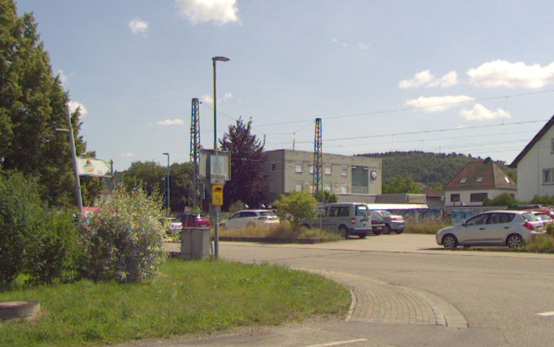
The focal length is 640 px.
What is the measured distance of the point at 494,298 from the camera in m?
12.0

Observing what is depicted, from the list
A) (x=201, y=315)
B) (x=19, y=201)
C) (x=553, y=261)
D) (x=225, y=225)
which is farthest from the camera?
(x=225, y=225)

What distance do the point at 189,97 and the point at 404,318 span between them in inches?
1842

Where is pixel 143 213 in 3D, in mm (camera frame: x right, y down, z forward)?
(-3223, 917, 15063)

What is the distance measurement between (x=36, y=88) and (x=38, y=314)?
2164 cm

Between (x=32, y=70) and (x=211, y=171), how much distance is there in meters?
13.5

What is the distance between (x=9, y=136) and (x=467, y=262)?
2024cm

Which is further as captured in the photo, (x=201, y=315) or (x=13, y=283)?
(x=13, y=283)

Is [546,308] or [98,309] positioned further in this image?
[546,308]

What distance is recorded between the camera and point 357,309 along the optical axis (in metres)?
10.3

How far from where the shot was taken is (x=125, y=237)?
14.6 metres

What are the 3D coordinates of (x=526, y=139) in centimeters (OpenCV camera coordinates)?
(2429, -313, 6384)

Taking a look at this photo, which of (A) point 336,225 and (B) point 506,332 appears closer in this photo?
(B) point 506,332

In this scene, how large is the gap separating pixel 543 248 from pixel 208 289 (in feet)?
49.3

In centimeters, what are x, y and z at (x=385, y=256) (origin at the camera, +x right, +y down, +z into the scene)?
(368, 274, 2190)

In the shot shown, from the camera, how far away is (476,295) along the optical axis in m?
12.4

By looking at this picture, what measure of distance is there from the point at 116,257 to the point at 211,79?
7812mm

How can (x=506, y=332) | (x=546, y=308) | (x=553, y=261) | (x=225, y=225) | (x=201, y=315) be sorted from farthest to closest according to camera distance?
(x=225, y=225)
(x=553, y=261)
(x=546, y=308)
(x=201, y=315)
(x=506, y=332)

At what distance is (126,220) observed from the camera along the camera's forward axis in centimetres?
1453

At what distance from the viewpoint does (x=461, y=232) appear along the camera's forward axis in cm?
2612

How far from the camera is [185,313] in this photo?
9340 mm

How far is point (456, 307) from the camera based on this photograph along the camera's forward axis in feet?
35.7

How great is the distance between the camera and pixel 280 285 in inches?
515
